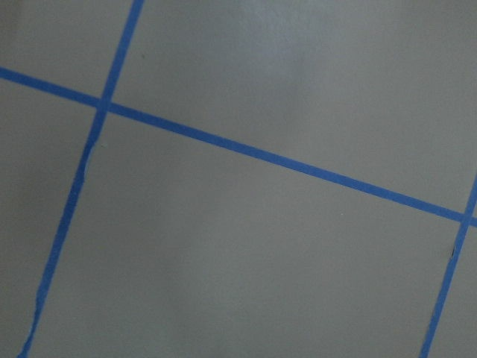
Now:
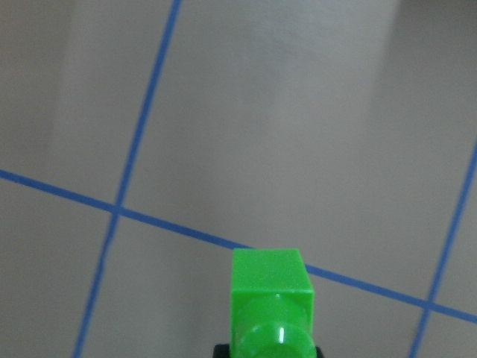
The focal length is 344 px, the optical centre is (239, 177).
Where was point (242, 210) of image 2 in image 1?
[260, 108]
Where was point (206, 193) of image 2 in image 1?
[216, 86]
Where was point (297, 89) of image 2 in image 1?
out of view
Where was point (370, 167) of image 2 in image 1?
[405, 60]
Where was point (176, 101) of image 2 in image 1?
out of view
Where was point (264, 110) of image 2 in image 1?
out of view
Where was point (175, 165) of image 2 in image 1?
[178, 49]
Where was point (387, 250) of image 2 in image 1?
[425, 157]
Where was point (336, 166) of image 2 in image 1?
[368, 58]
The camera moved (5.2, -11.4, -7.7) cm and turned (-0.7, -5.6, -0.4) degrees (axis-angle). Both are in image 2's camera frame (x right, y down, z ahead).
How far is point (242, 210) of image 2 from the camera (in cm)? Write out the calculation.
Same point in image 1: (260, 108)
Lens distortion: small
Corrected for the turn = (260, 108) rotated by (0.7, 5.6, 0.4) degrees = (295, 103)
Parallax in y = 103 − 210 = -107 px
Pixels from centre = 103 − 177 = -74 px
Depth = (focal length × move down − pixels from centre × move ahead) ÷ parallax = (344 × (-11.4) − (-74) × (-7.7)) ÷ (-107) = (-3921.6 − 569.8) ÷ (-107) = -4491.4 ÷ (-107) = 42.0 cm
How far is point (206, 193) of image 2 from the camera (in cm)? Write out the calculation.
Same point in image 1: (216, 86)
Lens distortion: small
Corrected for the turn = (216, 86) rotated by (0.7, 5.6, 0.4) degrees = (250, 82)
Parallax in y = 82 − 193 = -111 px
Pixels from centre = 82 − 177 = -95 px
Depth = (focal length × move down − pixels from centre × move ahead) ÷ parallax = (344 × (-11.4) − (-95) × (-7.7)) ÷ (-111) = (-3921.6 − 731.5) ÷ (-111) = -4653.1 ÷ (-111) = 41.9 cm
